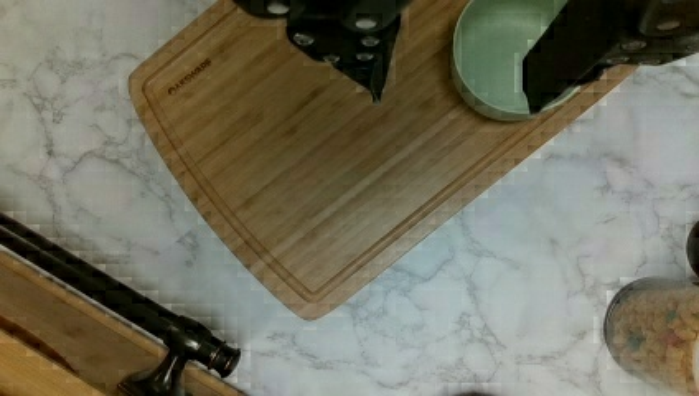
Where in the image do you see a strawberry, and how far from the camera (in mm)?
not in view
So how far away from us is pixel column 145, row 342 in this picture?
466 millimeters
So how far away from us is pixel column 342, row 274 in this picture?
465 millimeters
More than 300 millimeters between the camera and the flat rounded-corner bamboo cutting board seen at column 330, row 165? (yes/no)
yes
